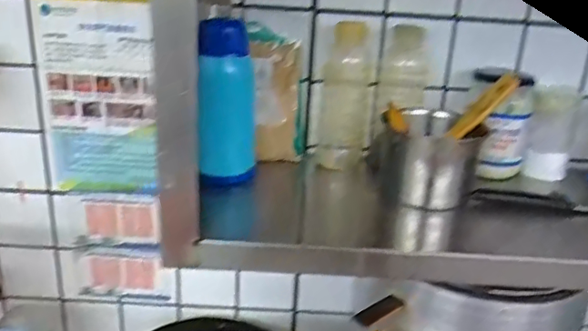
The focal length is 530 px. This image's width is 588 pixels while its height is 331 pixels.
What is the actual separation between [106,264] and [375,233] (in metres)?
0.475

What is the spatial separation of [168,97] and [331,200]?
392 millimetres

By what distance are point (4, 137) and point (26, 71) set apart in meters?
0.119

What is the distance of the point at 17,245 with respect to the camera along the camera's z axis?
0.911 metres

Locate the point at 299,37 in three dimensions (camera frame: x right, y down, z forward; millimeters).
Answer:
(8, -198, 826)

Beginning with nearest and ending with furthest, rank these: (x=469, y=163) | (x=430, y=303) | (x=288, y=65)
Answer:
(x=430, y=303) → (x=469, y=163) → (x=288, y=65)

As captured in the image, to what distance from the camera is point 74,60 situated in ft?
2.631

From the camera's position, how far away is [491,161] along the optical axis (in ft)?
2.933

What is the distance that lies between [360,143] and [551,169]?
447 mm

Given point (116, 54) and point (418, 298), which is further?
point (116, 54)

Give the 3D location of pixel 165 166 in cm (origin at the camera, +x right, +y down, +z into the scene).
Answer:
(-12.8, 0.1, 53.0)

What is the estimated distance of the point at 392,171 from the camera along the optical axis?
0.738 m

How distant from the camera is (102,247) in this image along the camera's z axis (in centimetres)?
91.9

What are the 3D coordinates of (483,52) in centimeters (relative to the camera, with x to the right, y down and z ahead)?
(34.2, -20.4, 96.3)

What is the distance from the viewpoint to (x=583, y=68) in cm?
101.3

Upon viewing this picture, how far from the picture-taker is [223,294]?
0.946m

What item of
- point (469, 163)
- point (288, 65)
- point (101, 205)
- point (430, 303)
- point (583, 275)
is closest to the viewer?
point (583, 275)

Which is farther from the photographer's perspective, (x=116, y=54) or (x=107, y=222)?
(x=107, y=222)

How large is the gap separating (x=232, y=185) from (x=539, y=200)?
39.9 cm

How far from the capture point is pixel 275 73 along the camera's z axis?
2.613ft

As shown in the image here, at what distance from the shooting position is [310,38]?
820mm

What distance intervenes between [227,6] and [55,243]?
1.637 ft

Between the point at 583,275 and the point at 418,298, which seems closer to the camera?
the point at 583,275
